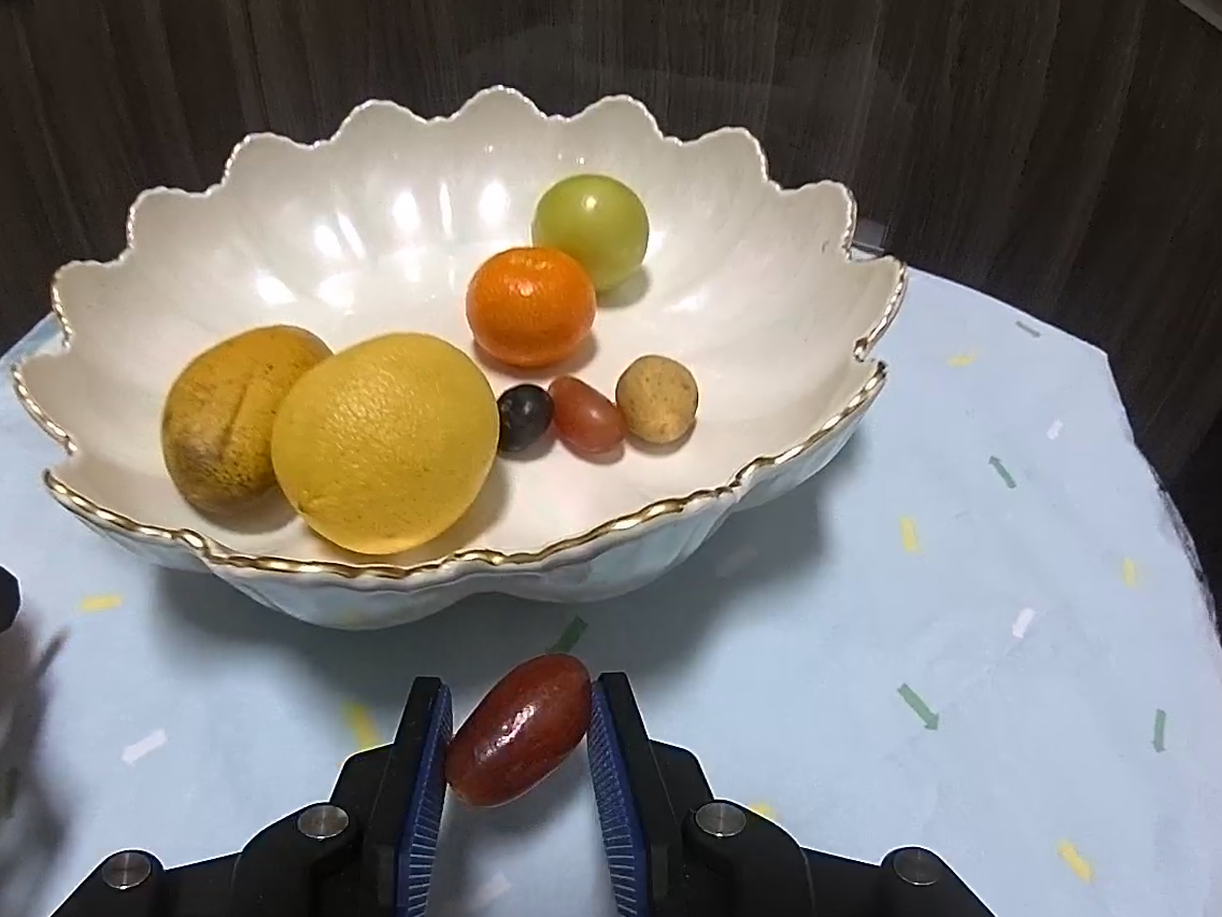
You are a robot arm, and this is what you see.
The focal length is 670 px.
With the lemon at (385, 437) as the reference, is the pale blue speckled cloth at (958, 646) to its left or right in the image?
right
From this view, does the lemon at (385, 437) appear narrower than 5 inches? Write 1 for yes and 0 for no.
1
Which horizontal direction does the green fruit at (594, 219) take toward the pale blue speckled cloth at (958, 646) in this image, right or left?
right
